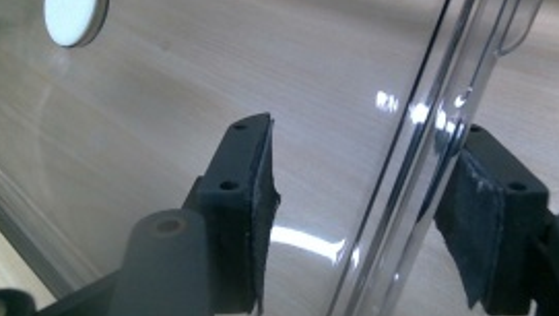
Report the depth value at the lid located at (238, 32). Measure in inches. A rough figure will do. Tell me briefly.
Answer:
The lid located at (238, 32) is at a depth of 8 inches.
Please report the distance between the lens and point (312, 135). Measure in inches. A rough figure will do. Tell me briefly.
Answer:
In this image, the depth of point (312, 135) is roughly 6 inches.
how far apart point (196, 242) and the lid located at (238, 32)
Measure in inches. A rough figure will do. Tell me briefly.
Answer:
Point (196, 242) and the lid located at (238, 32) sit about 6 inches from each other.
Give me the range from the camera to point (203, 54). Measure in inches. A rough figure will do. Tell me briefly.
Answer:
From the viewpoint of this photo, point (203, 54) is 8 inches away.
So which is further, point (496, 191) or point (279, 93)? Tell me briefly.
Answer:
Comparing how far point (496, 191) and point (279, 93) are from the camera, the farther is point (279, 93).
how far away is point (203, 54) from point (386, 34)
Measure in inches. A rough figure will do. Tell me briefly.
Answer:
As the crow flies, point (386, 34) to point (203, 54) is 3 inches.
